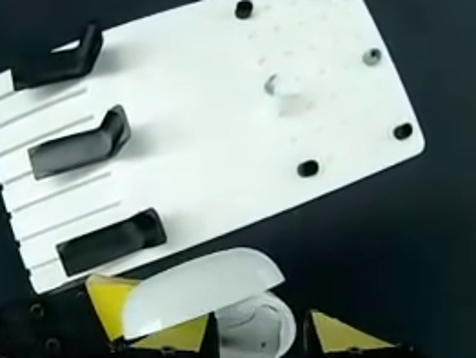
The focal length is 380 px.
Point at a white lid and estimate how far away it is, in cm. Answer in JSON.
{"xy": [208, 284], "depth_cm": 9.6}
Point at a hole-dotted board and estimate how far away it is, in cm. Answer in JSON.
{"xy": [231, 99], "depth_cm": 25.1}
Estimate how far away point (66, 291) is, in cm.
10.2
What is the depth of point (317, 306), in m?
0.255
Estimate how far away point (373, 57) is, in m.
0.268
